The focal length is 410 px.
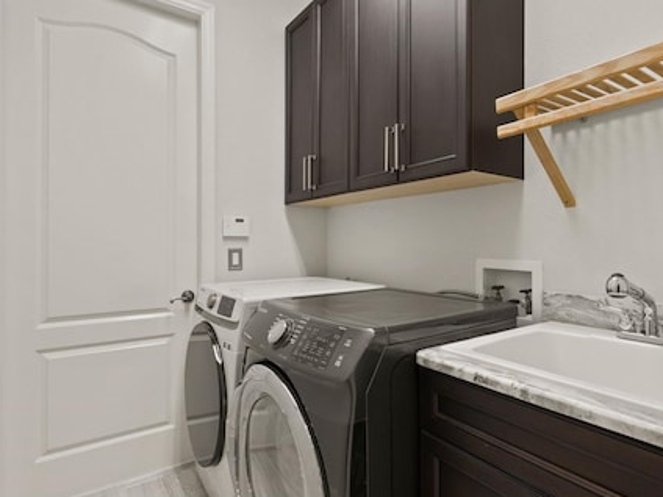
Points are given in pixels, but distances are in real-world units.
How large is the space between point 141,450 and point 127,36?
205 centimetres

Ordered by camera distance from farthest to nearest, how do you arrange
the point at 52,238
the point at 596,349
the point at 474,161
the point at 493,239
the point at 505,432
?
1. the point at 52,238
2. the point at 493,239
3. the point at 474,161
4. the point at 596,349
5. the point at 505,432

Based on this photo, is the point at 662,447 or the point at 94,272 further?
the point at 94,272

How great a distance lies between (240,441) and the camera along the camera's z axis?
145 cm

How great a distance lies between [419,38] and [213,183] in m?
1.32

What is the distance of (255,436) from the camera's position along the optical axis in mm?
1365

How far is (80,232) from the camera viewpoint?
2.02m

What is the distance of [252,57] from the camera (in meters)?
2.41

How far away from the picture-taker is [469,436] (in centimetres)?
92

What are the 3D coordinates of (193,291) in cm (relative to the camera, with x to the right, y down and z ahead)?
(-72, 23, 227)

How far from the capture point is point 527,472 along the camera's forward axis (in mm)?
792

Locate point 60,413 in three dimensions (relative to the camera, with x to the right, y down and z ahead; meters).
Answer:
(-1.20, 0.74, 1.97)

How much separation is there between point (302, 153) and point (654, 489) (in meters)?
2.05

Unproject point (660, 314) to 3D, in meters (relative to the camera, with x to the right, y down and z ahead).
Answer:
(0.93, 0.19, 1.07)

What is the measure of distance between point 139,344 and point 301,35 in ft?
6.09

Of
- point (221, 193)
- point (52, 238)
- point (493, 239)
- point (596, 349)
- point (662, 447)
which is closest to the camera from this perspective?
point (662, 447)

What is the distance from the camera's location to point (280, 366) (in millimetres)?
1207

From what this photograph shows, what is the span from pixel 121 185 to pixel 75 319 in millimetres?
660

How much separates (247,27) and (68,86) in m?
0.98

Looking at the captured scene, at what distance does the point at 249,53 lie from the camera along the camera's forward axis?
2.40 metres

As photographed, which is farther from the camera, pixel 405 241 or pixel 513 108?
pixel 405 241

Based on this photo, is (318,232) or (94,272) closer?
(94,272)

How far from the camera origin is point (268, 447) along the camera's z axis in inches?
51.2
